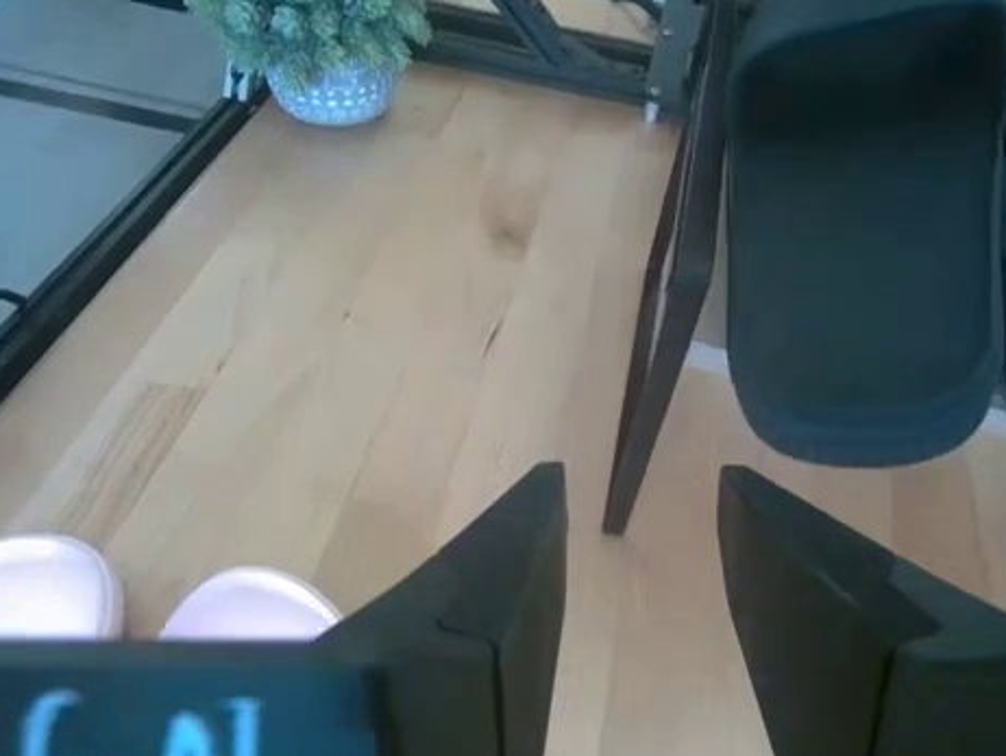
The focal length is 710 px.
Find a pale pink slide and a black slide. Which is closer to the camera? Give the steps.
Pale pink slide: at (29, 587), depth ≈ 27.6 cm
Black slide: at (872, 83), depth ≈ 24.6 cm
Depths: 24.6 < 27.6
Answer: black slide
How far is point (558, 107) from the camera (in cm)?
60.3
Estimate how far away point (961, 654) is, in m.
0.057
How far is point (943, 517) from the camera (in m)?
0.388
